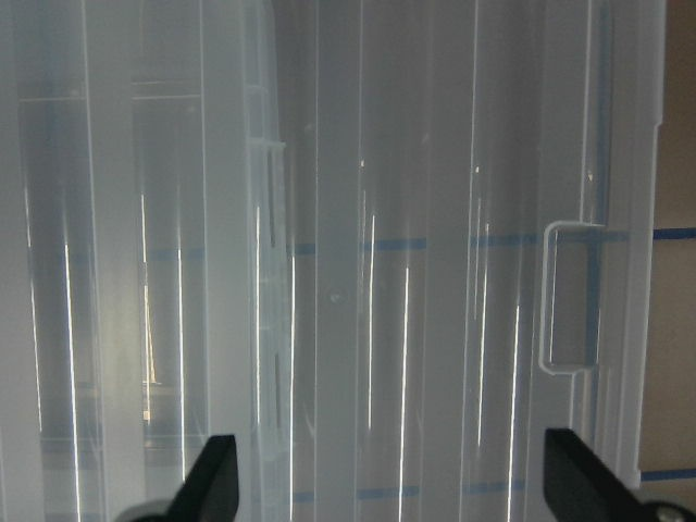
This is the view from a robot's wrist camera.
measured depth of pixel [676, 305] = 48.0 centimeters
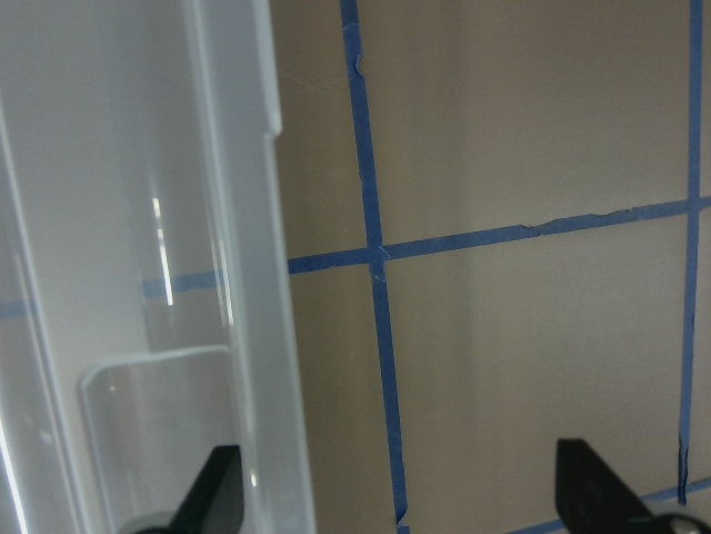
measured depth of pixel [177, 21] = 27.8 centimeters
